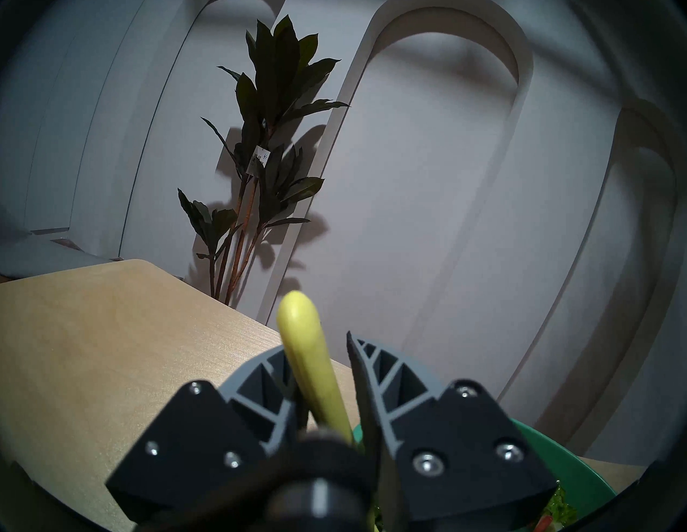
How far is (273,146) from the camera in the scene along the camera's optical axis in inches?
48.62

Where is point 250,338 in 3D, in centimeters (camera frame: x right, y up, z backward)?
(-10.9, -8.6, -30.3)

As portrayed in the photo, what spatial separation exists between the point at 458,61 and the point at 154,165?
195.5 cm

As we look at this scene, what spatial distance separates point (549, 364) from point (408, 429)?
1785 mm

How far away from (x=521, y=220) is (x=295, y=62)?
3.745ft

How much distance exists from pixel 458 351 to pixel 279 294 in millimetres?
1019

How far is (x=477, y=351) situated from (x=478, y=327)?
4.72 inches

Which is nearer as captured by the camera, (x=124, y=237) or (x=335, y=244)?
(x=335, y=244)

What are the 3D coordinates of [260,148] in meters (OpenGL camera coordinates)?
(-0.351, 0.501, -1.075)

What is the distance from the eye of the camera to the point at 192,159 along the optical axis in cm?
152.4

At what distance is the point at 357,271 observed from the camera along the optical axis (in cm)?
145.3

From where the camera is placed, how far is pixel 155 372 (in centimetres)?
20.1

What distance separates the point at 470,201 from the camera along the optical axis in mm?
1287

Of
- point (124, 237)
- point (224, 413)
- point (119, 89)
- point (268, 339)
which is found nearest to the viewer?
point (224, 413)

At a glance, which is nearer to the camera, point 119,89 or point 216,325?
point 216,325

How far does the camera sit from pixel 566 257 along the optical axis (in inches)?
42.39

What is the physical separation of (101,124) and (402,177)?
2052 mm

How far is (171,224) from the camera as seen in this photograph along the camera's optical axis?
162.0 centimetres

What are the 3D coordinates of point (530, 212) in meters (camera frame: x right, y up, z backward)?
(0.829, 0.236, -1.085)

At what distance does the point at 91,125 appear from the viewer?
145.6 cm

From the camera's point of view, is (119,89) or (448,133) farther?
(119,89)

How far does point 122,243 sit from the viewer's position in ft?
5.715

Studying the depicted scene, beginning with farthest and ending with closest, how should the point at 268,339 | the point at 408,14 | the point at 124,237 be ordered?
the point at 124,237 > the point at 408,14 > the point at 268,339
